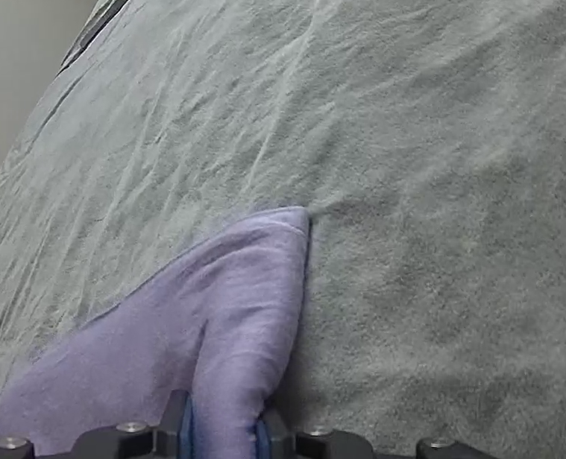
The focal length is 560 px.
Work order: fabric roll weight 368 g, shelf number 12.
i need the depth for the cloth seen at column 226, row 312
=> Approx. 15.5 cm
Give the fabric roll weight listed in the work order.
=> 368 g
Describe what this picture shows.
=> A dark gripper at the bottom edge is at a folded piece of purple fabric lying on a wrinkled grey cloth surface.
What's the camera depth reading for the spot at column 88, row 42?
=> Approx. 94.1 cm
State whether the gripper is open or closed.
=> The gripper is partly open, with purple fabric between its fingers.
What is the distance between the spot at column 304, row 75 and the cloth seen at column 226, row 312, measured point to point?
=> Approx. 13.8 cm
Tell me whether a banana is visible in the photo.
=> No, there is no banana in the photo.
